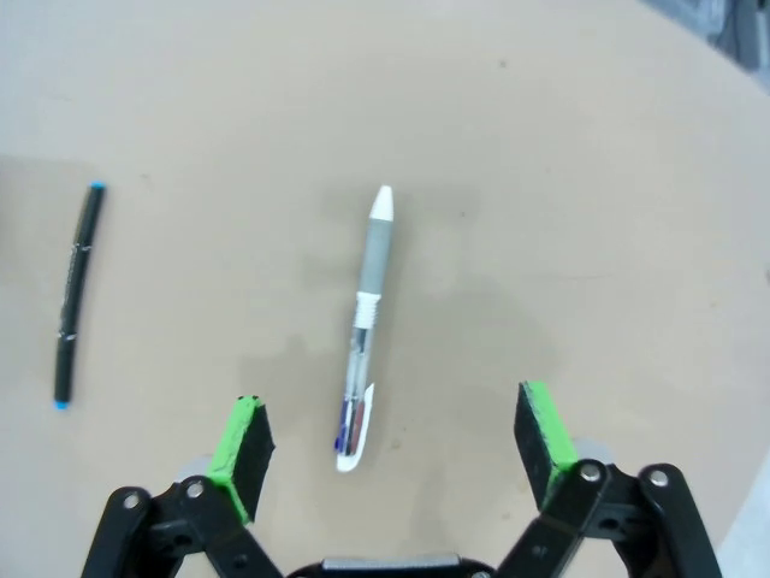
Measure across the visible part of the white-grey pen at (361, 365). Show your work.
True size ≈ 14.5 cm
Endpoints: (347, 471), (387, 186)
Size in pixels = √((387 − 347)² + (471 − 186)²) = 288 px
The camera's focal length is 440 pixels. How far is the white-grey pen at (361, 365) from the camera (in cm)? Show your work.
Distance from the camera = focal length × true size / size in pixels = 440 × 14.5 / 288 = 22.2 cm
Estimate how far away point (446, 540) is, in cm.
23.1
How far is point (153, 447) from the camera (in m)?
0.22
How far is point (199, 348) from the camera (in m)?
0.21
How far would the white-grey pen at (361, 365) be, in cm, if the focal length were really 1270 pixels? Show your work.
Distance from the camera = focal length × true size / size in pixels = 1270 × 14.5 / 288 = 63.9 cm
